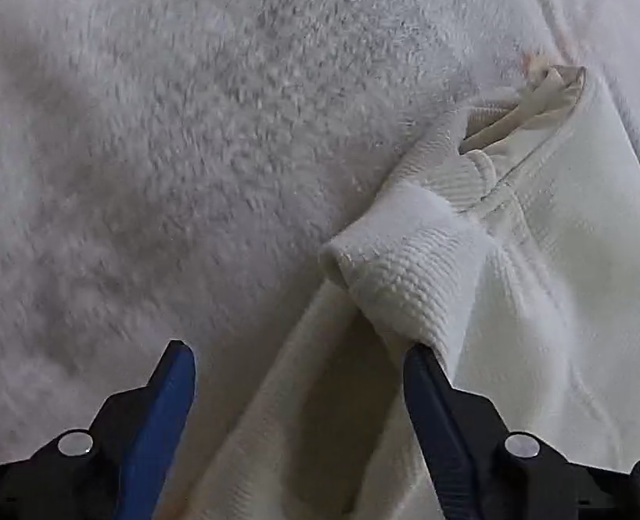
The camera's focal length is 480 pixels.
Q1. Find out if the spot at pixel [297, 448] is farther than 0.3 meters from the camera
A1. no

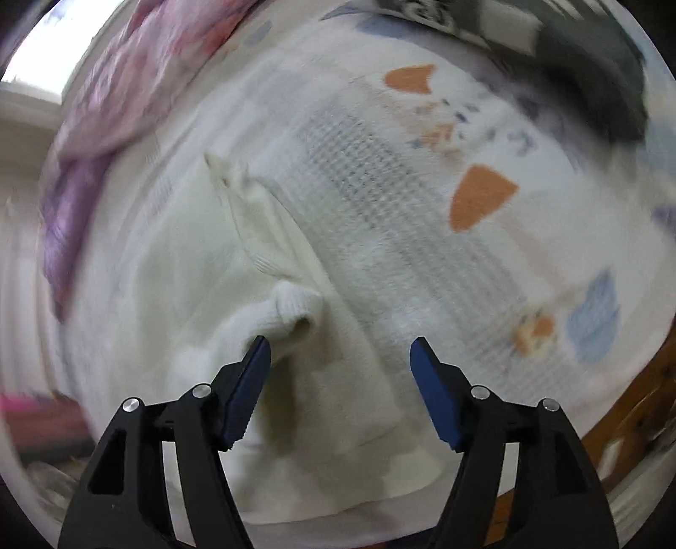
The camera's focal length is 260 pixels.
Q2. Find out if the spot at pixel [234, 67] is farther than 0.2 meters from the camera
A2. yes

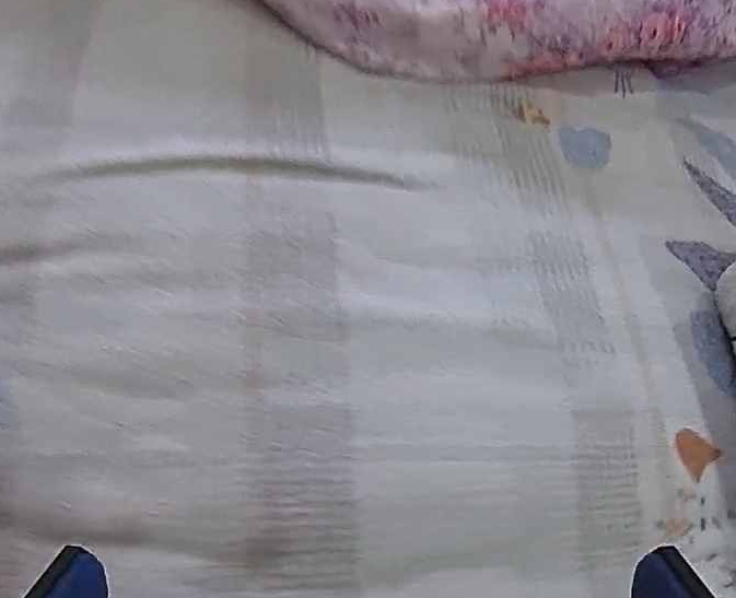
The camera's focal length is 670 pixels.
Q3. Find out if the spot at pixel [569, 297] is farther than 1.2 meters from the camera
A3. no

